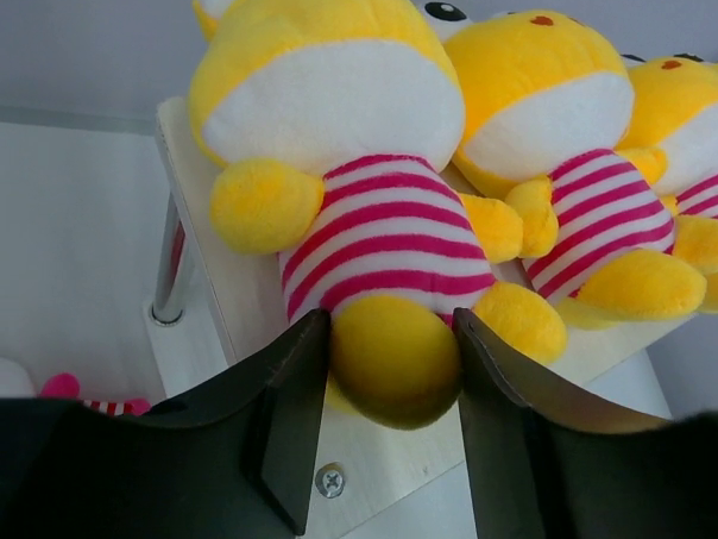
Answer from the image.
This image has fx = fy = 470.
Prompt: To get my fingers lined up with the yellow stuffed toy at x=326, y=106, which way and how far do I move sideways?
Response: left by 0.021m

Prompt: How far would the fingers have to move in a straight line to touch the metal leg at x=175, y=265?
Response: approximately 0.234m

Prompt: Teleop check — nudging the hand 0.024m forward, would it still be short of the yellow stuffed toy at x=326, y=106? (Y/N)
Response: Y

